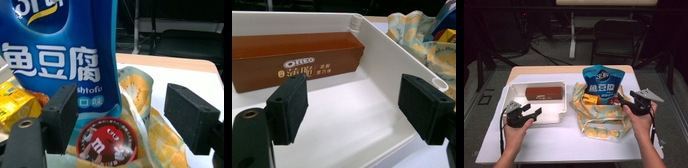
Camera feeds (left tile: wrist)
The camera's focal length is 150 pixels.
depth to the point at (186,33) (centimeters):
105.0
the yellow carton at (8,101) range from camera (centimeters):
16.5
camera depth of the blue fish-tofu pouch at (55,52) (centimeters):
15.8
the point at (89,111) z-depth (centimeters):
17.6
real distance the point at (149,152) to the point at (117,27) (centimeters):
219.9
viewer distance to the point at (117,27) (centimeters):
216.1
